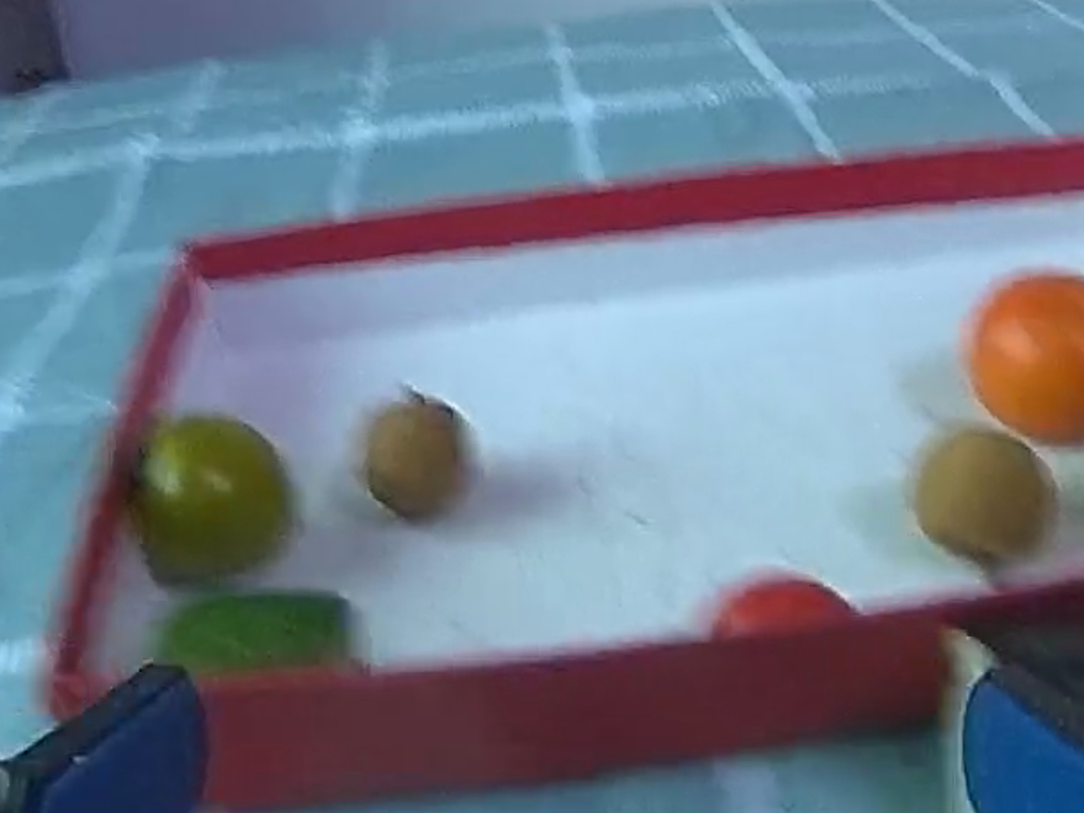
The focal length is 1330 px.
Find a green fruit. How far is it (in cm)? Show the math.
Position in the image: (213, 507)
Opposite edges: (131, 499), (291, 499)
Size in pixels = 291 - 131 = 160 px
Real size ~ 3.4 cm
Depth = focal length * real size / size in pixels = 1330 * 3.4 / 160 = 28.3 cm
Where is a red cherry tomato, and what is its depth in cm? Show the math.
Position in the image: (778, 603)
Opposite edges: (713, 613), (838, 594)
Size in pixels = sqrt((838 - 713)**2 + (613 - 594)**2) = 126 px
Real size ~ 2.2 cm
Depth = focal length * real size / size in pixels = 1330 * 2.2 / 126 = 23.2 cm
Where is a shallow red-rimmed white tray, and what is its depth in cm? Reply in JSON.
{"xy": [698, 378], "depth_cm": 34.0}
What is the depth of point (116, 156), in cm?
54.0
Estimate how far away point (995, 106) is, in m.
0.527
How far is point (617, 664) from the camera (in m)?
0.204
